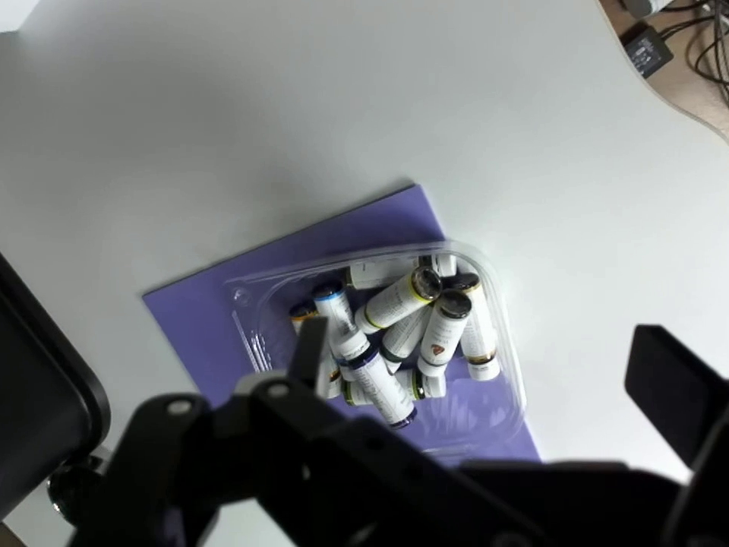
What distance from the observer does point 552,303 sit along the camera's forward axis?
15.48 inches

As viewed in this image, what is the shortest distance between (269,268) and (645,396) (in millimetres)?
323

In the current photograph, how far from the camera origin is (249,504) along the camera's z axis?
1.787 ft

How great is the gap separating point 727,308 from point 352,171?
0.884 feet

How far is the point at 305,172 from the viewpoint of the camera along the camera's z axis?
39.9cm

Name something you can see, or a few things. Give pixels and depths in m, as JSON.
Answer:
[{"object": "tub", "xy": [473, 401], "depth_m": 0.430}, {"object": "purple-banded bottle", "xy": [377, 383], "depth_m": 0.396}]

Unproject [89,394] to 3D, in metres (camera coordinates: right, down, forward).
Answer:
(-0.253, 0.112, 0.518)

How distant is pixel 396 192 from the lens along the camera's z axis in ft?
1.27

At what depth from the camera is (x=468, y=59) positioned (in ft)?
1.14

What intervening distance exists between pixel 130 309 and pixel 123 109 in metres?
0.17

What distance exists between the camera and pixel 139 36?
39.0 centimetres

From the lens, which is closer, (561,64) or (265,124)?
(561,64)

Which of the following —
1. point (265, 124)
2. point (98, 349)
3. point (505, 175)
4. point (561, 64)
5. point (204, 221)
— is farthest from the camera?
point (98, 349)

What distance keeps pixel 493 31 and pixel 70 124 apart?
12.48 inches

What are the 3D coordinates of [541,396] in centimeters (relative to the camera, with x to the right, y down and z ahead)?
(13.5, 9.4, 42.4)

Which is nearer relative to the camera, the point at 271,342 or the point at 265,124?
the point at 265,124

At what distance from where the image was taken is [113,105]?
41.5 centimetres

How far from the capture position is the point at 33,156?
0.45 m
